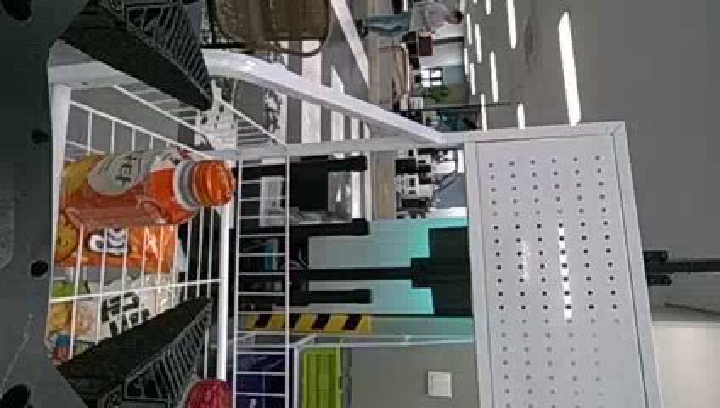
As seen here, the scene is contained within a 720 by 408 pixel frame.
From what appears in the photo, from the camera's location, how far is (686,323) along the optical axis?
178.3cm

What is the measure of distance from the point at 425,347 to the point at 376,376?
0.322 m

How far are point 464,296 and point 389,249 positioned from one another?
76.5cm

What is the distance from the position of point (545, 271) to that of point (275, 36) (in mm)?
1760

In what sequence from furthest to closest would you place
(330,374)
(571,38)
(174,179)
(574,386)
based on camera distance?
(571,38)
(330,374)
(574,386)
(174,179)

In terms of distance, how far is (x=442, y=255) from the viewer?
140.0 cm

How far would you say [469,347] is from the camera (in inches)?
75.58

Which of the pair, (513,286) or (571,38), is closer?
(513,286)

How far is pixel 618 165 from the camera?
1.428 feet

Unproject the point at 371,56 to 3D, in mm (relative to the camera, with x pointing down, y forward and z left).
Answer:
(-2719, 6859, -202)

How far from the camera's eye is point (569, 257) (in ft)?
1.417

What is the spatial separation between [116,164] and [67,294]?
1.057 ft

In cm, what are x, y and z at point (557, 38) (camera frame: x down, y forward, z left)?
(-187.9, 416.9, -226.0)

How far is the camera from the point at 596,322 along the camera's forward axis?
418 mm

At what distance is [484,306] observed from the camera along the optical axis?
0.443 meters

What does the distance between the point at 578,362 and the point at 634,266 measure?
0.128m

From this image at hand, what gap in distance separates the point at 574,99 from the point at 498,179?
3.947m

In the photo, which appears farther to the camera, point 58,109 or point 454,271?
point 454,271

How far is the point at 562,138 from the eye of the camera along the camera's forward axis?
1.481ft

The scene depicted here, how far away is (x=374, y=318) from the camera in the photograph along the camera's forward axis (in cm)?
210.3

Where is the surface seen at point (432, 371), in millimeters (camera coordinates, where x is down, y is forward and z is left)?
(900, 1953, -384)

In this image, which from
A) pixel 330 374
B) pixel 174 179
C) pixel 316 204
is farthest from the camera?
pixel 316 204

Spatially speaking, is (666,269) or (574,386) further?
(666,269)
